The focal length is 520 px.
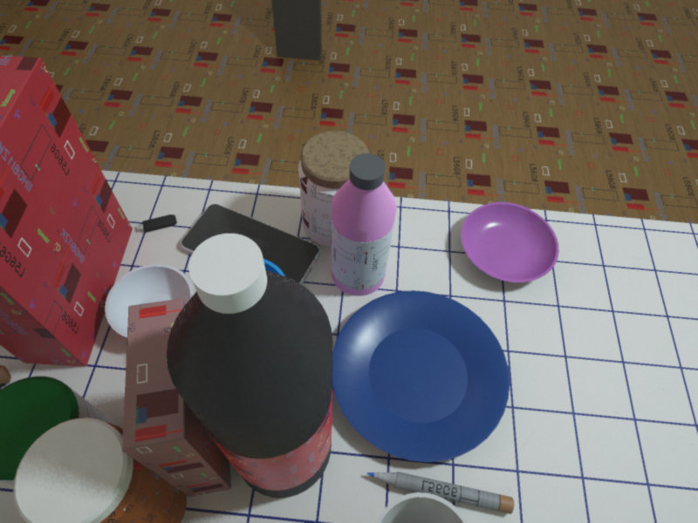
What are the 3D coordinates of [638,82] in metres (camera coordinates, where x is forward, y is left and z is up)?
(1.943, -1.074, 0.666)

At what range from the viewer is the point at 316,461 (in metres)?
0.397

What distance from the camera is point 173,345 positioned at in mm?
265

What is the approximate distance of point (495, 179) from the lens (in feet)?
5.455

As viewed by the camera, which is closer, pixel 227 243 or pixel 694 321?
pixel 227 243

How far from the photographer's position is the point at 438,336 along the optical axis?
1.757ft

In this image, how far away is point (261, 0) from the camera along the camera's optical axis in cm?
215.0

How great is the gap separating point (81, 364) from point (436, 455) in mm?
346

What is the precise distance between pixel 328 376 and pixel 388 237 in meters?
0.226

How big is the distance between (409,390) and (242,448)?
0.236m

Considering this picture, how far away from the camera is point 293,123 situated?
177.0cm

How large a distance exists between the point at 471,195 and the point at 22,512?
1.479 m

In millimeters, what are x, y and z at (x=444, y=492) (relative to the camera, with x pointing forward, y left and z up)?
(447, -82, -198)

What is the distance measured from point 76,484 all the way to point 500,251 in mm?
461

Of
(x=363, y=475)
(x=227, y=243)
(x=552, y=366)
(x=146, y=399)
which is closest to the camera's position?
(x=227, y=243)

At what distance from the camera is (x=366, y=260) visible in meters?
0.502

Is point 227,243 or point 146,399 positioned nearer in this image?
point 227,243

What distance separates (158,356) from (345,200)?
0.205 m

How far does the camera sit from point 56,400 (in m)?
0.382

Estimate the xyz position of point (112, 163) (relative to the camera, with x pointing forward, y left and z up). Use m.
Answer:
(1.648, 0.743, 0.309)

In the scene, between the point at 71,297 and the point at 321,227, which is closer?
the point at 71,297

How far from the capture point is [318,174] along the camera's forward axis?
1.642 ft

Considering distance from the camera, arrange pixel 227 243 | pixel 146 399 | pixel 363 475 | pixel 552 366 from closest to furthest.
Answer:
pixel 227 243, pixel 146 399, pixel 363 475, pixel 552 366
